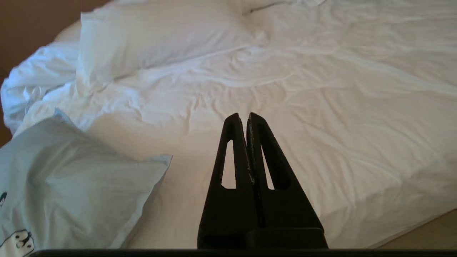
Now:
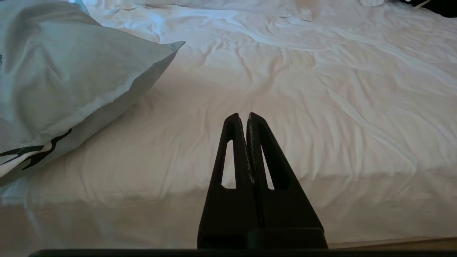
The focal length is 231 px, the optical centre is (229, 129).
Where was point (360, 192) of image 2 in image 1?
[362, 214]
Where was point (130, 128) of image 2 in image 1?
[150, 230]
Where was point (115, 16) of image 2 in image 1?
[91, 101]
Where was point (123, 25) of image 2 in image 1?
[102, 109]
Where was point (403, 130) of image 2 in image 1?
[379, 146]
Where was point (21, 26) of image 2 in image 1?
[33, 191]
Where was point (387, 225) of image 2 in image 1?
[396, 225]
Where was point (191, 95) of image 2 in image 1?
[190, 173]
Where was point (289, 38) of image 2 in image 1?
[254, 72]
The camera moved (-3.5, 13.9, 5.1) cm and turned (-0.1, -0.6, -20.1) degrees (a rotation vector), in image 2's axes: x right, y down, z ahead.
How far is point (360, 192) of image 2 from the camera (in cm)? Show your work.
Same point in image 1: (362, 214)
Lens distortion: small
Corrected for the turn = (362, 214) rotated by (0.1, 0.6, 20.1) degrees = (328, 255)
Parallax in y = 255 − 192 = 63 px
Pixels from centre = 255 − 129 = 126 px
Depth = (focal length × move down − pixels from centre × move ahead) ÷ parallax = (231 × 13.9 − 126 × 5.1) ÷ 63 = (3210.9 − 642.6) ÷ 63 = 2568.3 ÷ 63 = 40.8 cm
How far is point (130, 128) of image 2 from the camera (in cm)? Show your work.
Same point in image 1: (150, 230)
Lens distortion: small
Corrected for the turn = (150, 230) rotated by (0.1, 0.6, 20.1) degrees = (123, 196)
Parallax in y = 196 − 128 = 68 px
Pixels from centre = 196 − 129 = 67 px
Depth = (focal length × move down − pixels from centre × move ahead) ÷ parallax = (231 × 13.9 − 67 × 5.1) ÷ 68 = (3210.9 − 341.7) ÷ 68 = 2869.2 ÷ 68 = 42.2 cm
